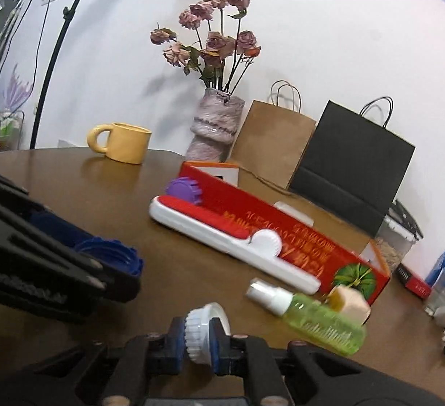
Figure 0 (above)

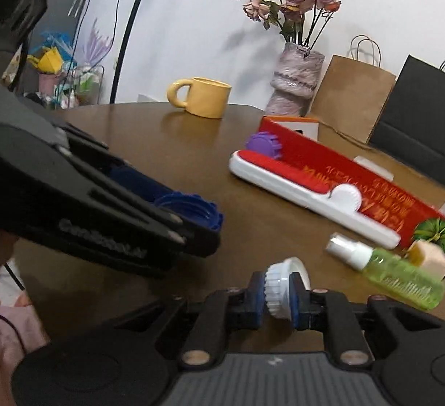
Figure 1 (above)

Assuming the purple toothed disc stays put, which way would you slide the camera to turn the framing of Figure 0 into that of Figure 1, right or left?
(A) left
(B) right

(A)

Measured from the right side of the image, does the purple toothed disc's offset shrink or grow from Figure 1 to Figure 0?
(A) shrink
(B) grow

(B)

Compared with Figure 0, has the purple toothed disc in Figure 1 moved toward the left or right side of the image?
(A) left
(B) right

(B)

